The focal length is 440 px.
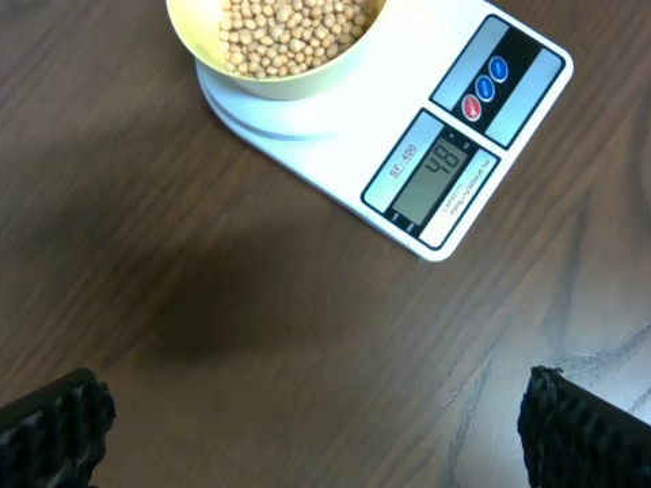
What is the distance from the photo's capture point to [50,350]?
286mm

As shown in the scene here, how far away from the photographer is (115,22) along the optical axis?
326mm

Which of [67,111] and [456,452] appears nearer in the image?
[456,452]

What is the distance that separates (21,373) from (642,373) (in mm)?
377

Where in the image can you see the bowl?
(275, 75)

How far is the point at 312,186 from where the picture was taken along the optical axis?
0.28 metres

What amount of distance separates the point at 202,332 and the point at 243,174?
105 millimetres

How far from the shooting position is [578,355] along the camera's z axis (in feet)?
0.80

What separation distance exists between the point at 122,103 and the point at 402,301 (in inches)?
9.41

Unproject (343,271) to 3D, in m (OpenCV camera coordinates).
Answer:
(0.011, 0.017, 0.270)

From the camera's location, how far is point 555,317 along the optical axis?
0.25 m

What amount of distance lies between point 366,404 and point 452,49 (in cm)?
21.7

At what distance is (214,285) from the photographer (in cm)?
27.9

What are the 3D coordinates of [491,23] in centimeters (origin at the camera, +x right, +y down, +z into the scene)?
(10.0, -13.3, 26.6)

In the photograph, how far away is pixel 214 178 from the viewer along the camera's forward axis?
292 mm

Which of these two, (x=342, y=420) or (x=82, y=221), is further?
(x=82, y=221)

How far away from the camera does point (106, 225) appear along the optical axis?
0.30m

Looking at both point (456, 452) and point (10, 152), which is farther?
point (10, 152)
